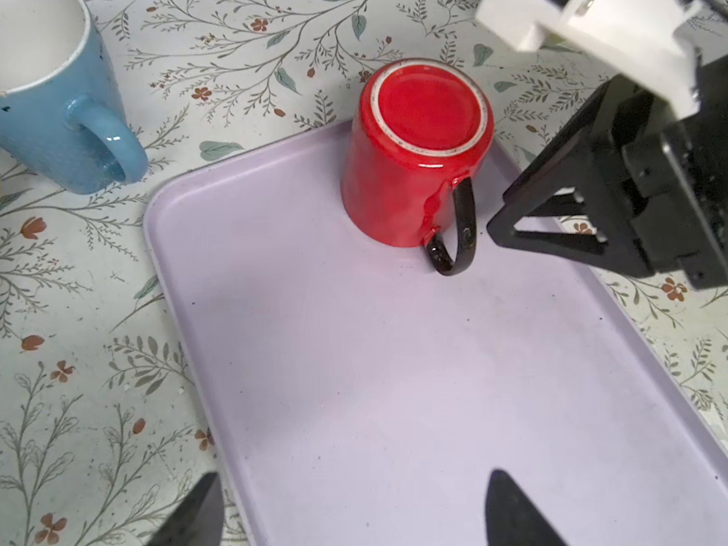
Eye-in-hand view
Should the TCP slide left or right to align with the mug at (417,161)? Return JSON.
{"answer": "right"}
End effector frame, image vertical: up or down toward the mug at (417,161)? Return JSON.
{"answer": "up"}
